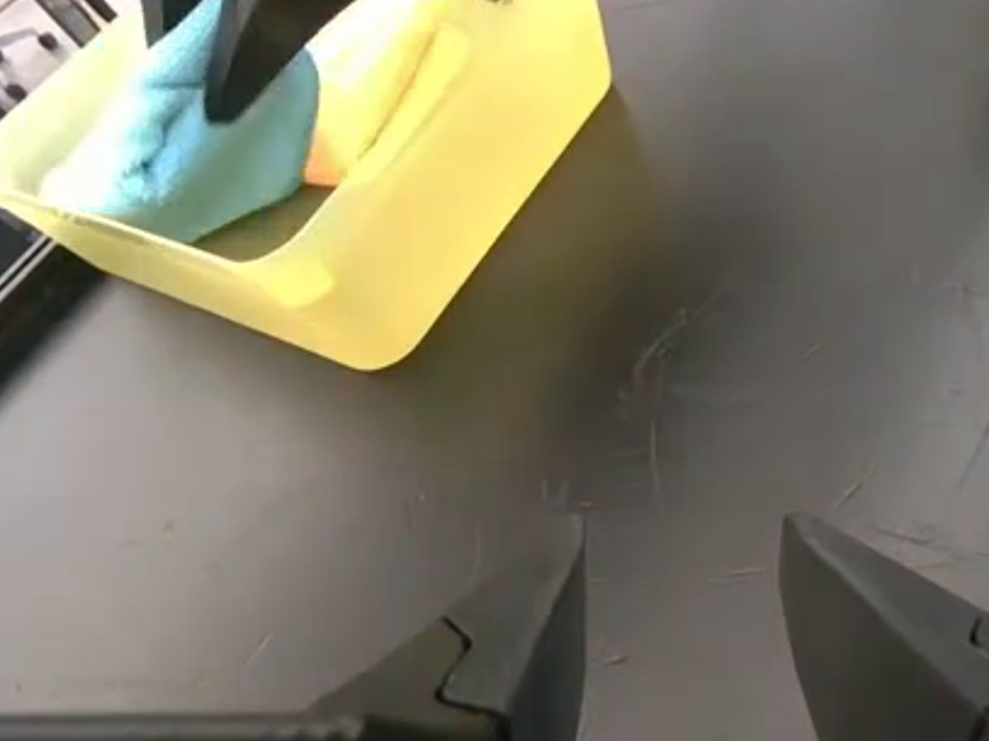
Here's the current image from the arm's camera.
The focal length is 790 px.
Query: At what distance from the camera does the blue towel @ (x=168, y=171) appear?
A: 11.3 inches
B: 6.3 inches
Result: A
Query: how much do we translate the arm in the plane at right angles to the fingers to target the blue towel
A: 6.9 inches to the left and 1.7 inches up
B: 6.9 inches to the right and 1.7 inches down
C: 6.9 inches to the left and 1.7 inches down
D: 6.9 inches to the right and 1.7 inches up
Result: A
